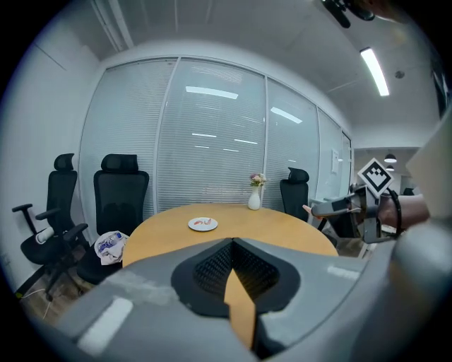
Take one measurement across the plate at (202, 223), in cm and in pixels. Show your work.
True span ≈ 15.0 cm
Opposite edges: (188, 224), (217, 224)
Span in the image = 217 − 188 = 29 px
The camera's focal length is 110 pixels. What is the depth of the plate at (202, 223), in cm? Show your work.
Depth = focal length × true span ÷ span in the image = 110 × 15.0 ÷ 29 = 56.9 cm
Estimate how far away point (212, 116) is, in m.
0.930
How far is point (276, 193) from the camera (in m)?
1.175
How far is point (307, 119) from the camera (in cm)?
122.7
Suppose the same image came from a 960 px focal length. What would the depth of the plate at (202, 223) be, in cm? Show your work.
Depth = focal length × true span ÷ span in the image = 960 × 15.0 ÷ 29 = 496.6 cm
